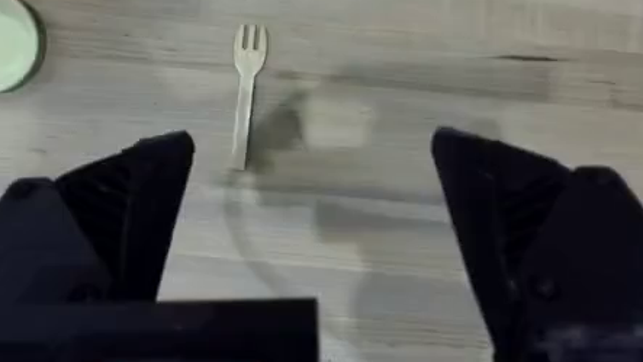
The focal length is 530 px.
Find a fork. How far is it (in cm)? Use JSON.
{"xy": [251, 32], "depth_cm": 41.2}
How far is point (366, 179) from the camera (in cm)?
41.4
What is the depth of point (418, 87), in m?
0.414
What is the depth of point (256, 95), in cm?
41.4
